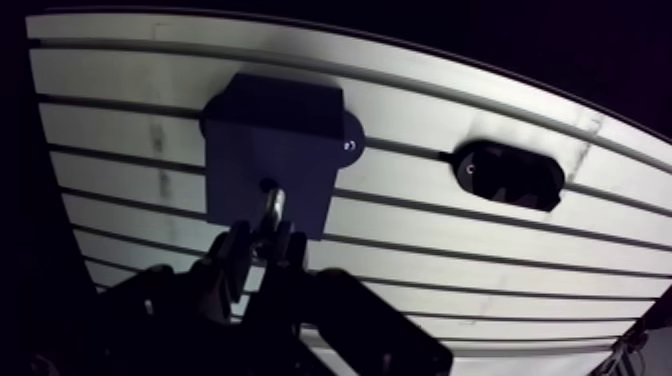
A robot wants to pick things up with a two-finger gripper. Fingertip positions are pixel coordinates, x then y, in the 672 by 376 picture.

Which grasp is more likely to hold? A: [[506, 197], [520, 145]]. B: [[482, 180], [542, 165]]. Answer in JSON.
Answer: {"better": "A", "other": "too_narrow"}

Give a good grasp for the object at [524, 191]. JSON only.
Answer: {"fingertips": [[491, 204], [511, 132]]}

